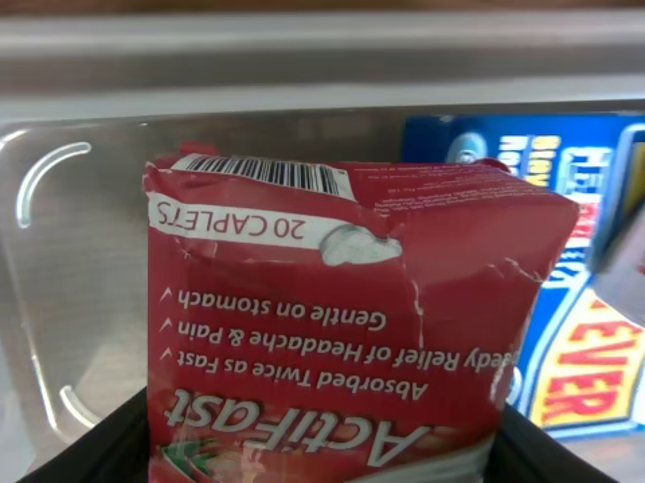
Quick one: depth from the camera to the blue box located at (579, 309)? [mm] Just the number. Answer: 117
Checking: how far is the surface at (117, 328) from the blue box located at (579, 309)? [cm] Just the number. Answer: 13.3
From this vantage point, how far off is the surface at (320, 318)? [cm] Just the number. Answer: 6.3
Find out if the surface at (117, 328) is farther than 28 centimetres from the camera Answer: No.
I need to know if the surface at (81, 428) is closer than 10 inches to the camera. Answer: Yes.
